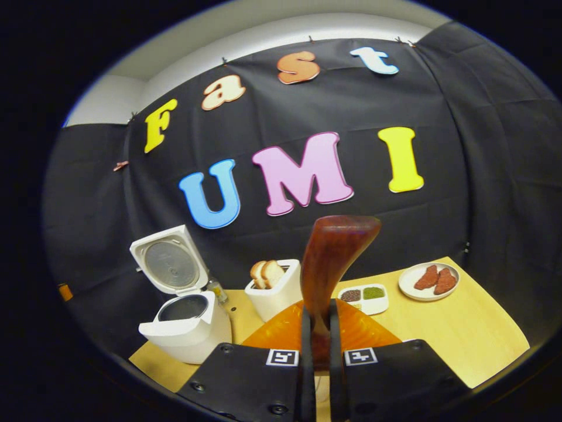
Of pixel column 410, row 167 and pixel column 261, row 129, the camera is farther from pixel column 261, row 129.
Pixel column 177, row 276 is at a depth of 534 millimetres.
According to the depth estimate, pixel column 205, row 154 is 813 millimetres from the camera.
